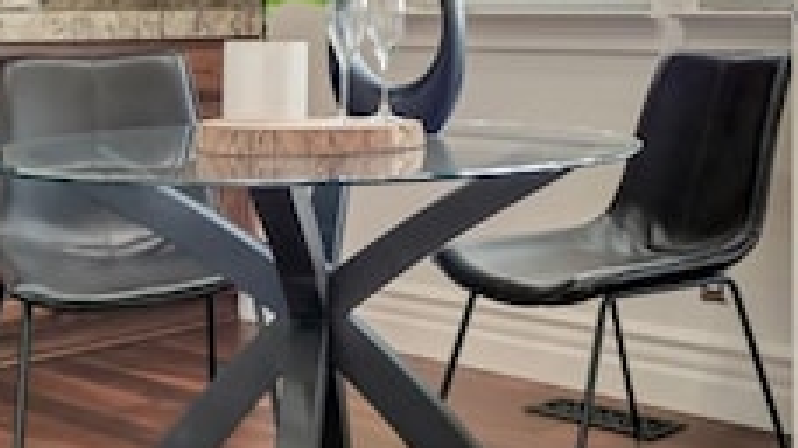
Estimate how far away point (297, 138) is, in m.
2.498
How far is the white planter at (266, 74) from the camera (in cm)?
272.5
